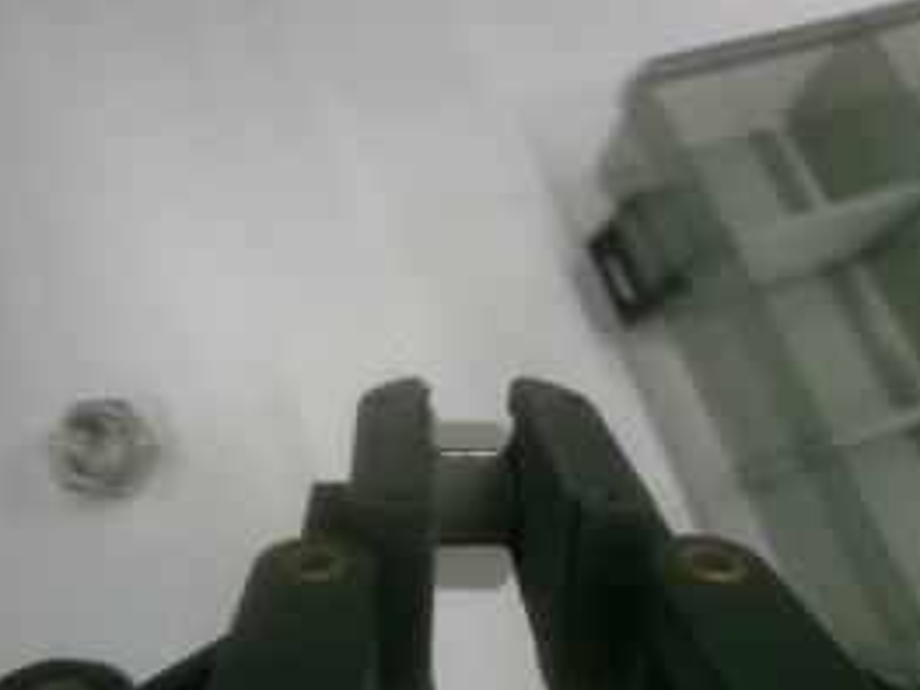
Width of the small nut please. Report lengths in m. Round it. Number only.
0.02
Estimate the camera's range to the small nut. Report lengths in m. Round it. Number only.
0.18
